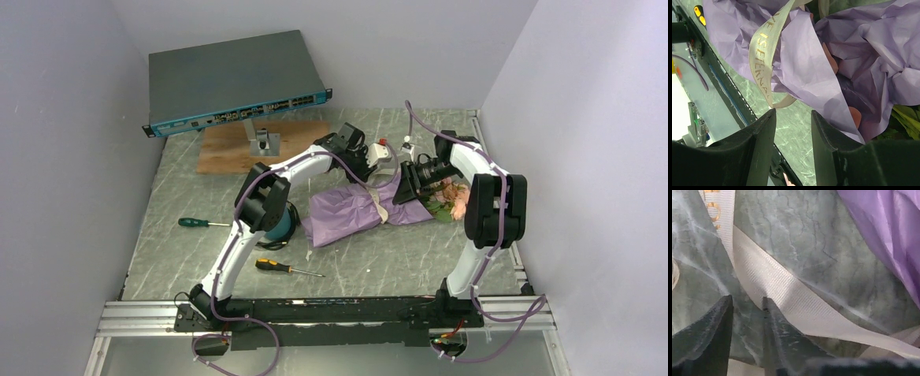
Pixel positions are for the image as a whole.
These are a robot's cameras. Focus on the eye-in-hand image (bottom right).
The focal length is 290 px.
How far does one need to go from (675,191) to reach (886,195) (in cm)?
10.2

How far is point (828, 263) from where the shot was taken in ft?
0.507

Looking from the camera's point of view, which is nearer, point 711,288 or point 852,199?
point 852,199

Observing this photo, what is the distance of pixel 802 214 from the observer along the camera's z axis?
5.90 inches

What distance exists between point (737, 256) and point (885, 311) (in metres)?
0.084

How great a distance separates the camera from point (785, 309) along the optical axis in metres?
0.152

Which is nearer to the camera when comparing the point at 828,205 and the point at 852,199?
the point at 852,199

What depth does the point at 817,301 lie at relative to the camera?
0.154 m

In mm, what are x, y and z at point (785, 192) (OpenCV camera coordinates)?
(-6, -47, 147)

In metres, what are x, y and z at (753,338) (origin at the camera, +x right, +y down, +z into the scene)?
(-0.023, 0.030, 0.157)

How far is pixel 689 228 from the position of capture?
146 millimetres

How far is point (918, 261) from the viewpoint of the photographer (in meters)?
0.131

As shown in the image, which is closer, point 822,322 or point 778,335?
point 778,335

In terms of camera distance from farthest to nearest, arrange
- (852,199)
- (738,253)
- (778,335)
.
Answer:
(738,253) > (852,199) > (778,335)

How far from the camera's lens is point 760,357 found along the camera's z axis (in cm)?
15.9

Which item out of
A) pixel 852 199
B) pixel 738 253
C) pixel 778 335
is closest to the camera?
pixel 778 335

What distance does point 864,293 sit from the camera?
6.25 inches

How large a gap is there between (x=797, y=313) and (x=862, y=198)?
0.065 meters

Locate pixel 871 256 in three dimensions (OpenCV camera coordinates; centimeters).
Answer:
(3.9, -1.4, 15.6)

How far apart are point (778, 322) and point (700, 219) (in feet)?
0.249

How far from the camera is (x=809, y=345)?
0.086 m

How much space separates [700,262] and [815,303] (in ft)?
0.212

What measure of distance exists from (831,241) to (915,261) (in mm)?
41
